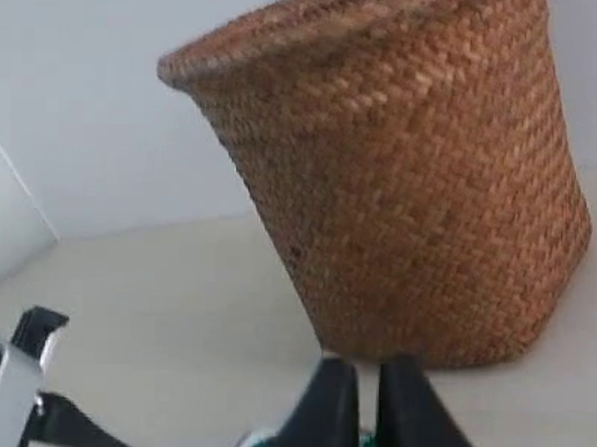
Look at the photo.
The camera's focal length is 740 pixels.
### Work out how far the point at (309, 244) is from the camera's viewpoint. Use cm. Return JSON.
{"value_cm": 45.1}

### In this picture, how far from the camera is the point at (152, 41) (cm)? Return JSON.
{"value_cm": 82.0}

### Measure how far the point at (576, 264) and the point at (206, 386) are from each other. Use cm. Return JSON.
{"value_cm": 28.8}

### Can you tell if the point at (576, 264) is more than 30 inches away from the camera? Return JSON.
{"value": false}

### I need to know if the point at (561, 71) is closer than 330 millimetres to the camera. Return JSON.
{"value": false}

